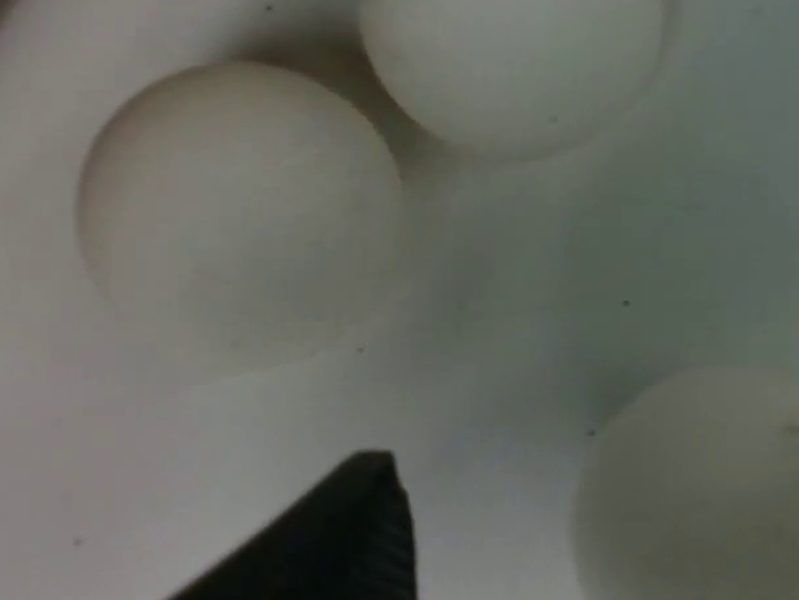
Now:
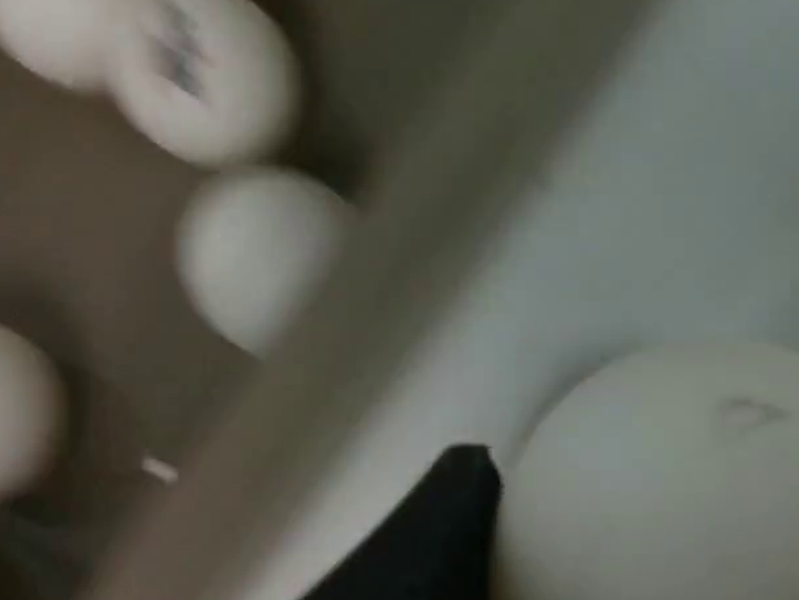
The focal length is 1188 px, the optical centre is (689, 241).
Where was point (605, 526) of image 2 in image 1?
moved
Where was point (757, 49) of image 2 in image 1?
out of view
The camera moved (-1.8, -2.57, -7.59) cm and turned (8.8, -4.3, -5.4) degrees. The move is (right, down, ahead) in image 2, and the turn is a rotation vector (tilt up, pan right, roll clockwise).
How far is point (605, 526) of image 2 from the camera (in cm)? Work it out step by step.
Match in image 1: it moved, so can't triangulate
Depth by eye ≈ 9.5 cm
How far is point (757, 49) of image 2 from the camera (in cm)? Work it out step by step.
Match in image 1: out of view, so can't triangulate
Depth by eye ≈ 27.9 cm
